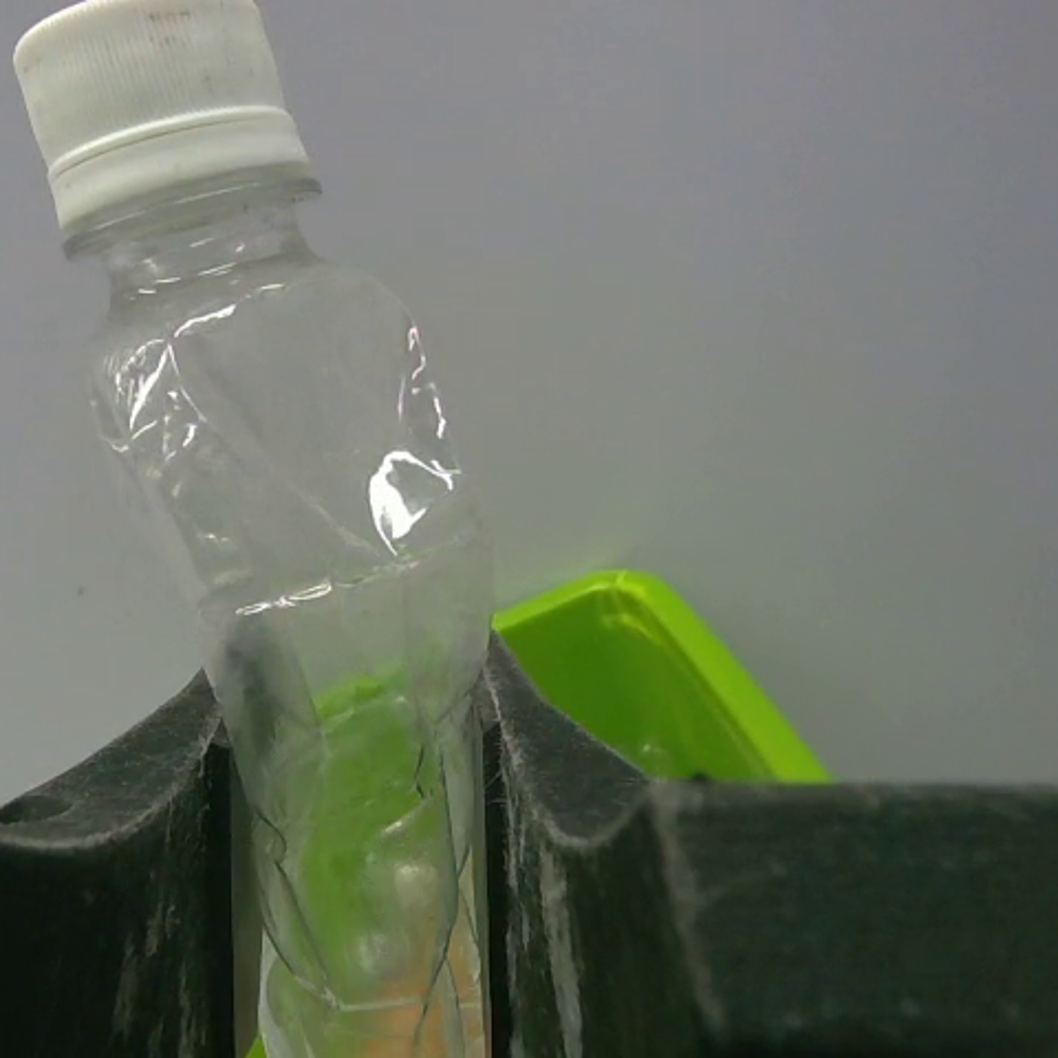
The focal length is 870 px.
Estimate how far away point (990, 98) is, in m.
0.421
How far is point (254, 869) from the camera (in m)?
0.109
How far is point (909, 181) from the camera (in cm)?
43.5
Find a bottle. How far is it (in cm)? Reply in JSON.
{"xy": [272, 424], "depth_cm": 10.8}
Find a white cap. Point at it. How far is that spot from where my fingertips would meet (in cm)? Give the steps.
Where the fingertips would meet: at (385, 649), depth ≈ 14.9 cm
White cap: at (150, 93), depth ≈ 9.8 cm
Forward = object depth − fingertip depth = 9.8 − 14.9 = -5.1 cm
Right of the fingertips ≈ -2.5 cm
Down from the fingertips ≈ -7.0 cm
Distance = √(forward² + right² + down²) = √((-5.1)² + (-2.5)² + (-7.0)²) = 9.0 cm
